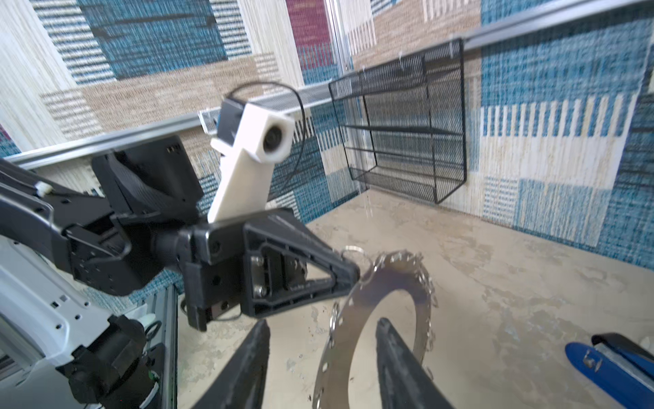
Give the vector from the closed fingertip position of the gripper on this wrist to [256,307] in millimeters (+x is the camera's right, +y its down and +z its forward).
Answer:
(-46, 19, 67)

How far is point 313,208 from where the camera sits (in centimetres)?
86.5

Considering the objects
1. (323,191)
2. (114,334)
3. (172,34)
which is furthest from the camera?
(323,191)

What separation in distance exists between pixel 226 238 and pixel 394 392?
11.6cm

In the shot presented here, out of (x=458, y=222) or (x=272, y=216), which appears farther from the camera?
(x=458, y=222)

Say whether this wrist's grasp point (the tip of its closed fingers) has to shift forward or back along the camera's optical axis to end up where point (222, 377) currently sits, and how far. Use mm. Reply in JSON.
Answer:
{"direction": "back", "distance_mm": 30}

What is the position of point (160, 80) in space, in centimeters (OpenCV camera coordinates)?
(-39.8, -27.6, 55.9)

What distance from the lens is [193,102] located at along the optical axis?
60.3 centimetres

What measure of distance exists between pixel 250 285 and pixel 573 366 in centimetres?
40.8

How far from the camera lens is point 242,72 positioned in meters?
0.648

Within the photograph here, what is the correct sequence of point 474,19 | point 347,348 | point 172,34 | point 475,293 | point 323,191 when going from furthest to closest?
point 323,191, point 172,34, point 474,19, point 475,293, point 347,348

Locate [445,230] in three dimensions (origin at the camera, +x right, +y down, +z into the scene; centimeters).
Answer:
(30.4, 6.7, 57.2)

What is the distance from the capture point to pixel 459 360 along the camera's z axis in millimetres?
324

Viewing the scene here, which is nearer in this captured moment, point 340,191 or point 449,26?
point 449,26

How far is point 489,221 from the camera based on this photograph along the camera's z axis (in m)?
0.581

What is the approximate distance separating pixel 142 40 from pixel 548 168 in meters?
0.911

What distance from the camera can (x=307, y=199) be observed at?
844 millimetres

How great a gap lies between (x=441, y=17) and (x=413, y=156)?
31.4cm

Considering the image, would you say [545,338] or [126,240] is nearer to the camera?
[126,240]

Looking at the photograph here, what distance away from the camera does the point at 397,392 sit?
0.070 meters

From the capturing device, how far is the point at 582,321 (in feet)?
1.067

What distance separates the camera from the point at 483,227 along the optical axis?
546 mm

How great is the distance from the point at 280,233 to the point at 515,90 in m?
0.550

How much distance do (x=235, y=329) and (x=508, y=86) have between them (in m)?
0.718

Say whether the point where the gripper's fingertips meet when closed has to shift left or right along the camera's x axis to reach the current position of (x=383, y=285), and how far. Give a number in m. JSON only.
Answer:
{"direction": "right", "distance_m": 0.039}

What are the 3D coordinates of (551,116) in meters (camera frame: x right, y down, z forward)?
(0.419, -0.147, 0.422)

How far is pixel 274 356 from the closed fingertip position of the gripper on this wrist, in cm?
37.5
